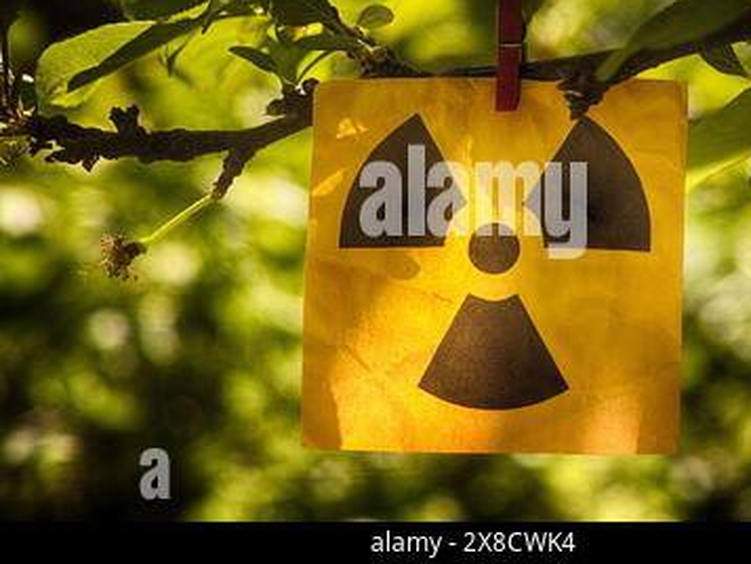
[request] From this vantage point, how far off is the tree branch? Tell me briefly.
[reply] 13.7 inches, roughly.
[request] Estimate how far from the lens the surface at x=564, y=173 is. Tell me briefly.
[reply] Maybe 14.0 inches.
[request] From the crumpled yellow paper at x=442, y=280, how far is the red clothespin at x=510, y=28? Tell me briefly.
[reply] Approximately 2.2 inches.
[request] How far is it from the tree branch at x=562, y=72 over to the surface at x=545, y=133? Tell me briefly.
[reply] Best guess: 0.6 inches.
